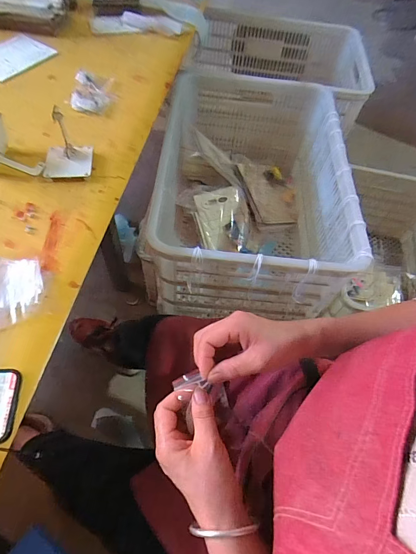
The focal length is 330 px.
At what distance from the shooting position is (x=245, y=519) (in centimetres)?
32.3

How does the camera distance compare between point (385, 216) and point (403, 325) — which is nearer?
point (403, 325)

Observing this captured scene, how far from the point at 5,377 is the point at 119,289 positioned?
0.894 m

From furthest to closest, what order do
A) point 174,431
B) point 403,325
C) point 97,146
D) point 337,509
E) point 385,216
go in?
point 385,216
point 97,146
point 403,325
point 174,431
point 337,509

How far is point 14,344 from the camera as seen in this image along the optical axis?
1.320 ft

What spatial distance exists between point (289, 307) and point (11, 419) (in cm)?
56.9

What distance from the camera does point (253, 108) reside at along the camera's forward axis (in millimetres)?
998

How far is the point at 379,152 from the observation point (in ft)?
5.569

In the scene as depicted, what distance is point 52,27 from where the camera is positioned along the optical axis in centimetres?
76.1

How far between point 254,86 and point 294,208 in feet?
1.191

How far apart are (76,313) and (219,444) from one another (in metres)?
0.966

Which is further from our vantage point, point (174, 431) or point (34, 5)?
point (34, 5)

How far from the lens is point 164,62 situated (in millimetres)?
772

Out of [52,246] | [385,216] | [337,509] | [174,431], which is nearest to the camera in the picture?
[337,509]

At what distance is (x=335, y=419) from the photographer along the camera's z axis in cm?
29.8

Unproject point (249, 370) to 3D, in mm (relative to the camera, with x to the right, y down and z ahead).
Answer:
(47, 105, 377)

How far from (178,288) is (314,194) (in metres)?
0.468

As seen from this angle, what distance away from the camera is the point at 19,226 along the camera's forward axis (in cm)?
49.9

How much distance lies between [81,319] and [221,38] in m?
1.107

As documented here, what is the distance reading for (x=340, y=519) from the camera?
23.4 centimetres

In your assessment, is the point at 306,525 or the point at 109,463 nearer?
the point at 306,525

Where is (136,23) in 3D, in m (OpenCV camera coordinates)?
(-0.178, -0.633, 0.832)

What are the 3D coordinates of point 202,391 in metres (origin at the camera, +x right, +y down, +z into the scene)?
(-0.007, 0.133, 0.390)
